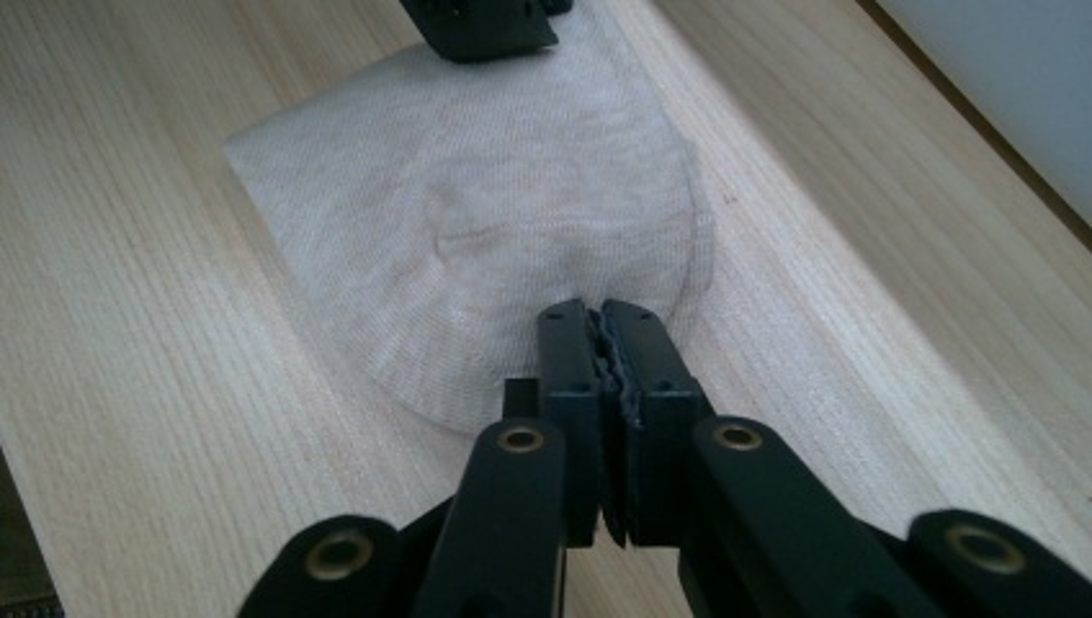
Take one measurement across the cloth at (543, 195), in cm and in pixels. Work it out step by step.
True span ~ 7.3 cm
Endpoints: (317, 312), (674, 128)
Span in pixels = sqrt((674 - 317)**2 + (312 - 128)**2) = 402 px
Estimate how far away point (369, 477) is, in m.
0.11
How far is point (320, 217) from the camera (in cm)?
11.3
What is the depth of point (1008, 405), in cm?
11.7
